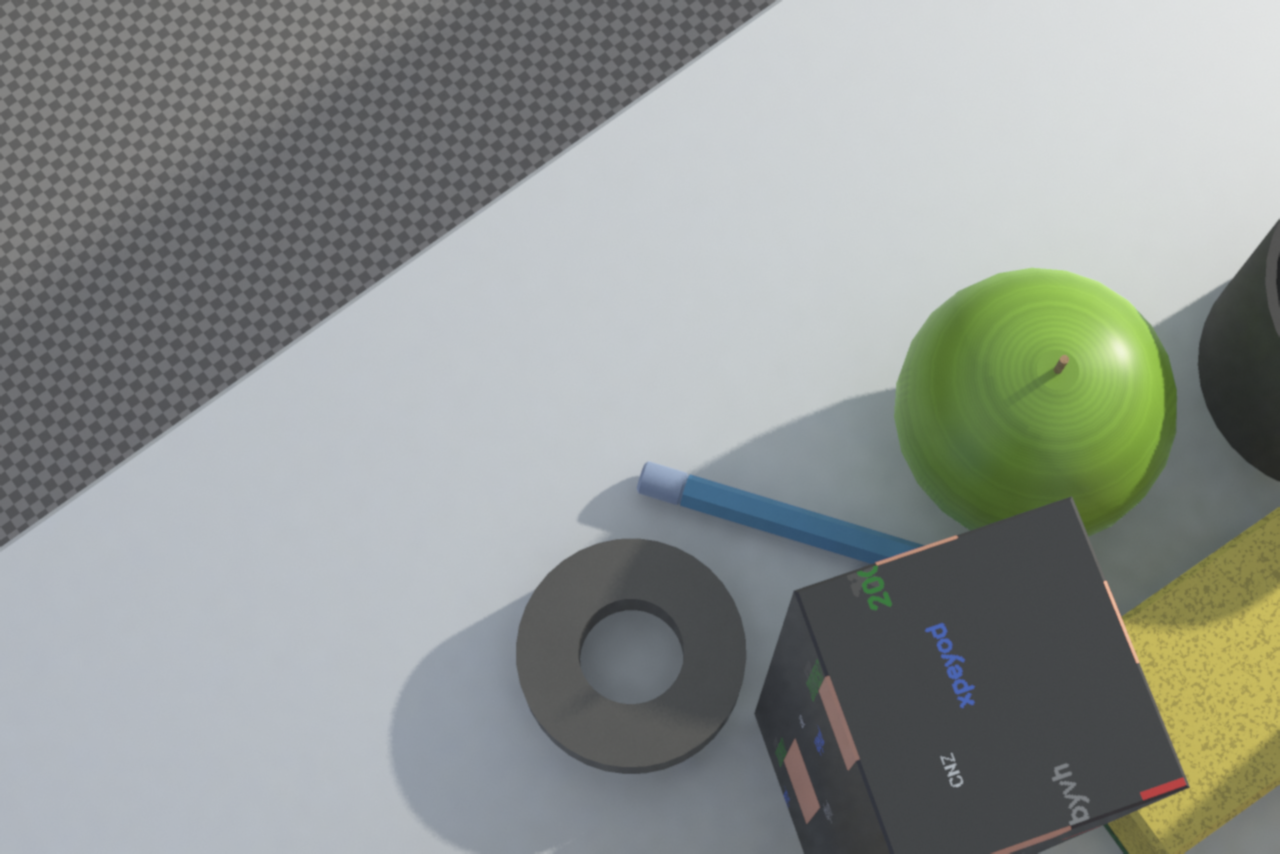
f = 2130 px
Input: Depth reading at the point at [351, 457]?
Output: 678 millimeters.
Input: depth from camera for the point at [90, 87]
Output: 1643 millimeters.
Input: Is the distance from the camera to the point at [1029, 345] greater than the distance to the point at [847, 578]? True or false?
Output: True.
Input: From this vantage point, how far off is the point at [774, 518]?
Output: 661 millimeters.
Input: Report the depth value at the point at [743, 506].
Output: 662 millimeters.
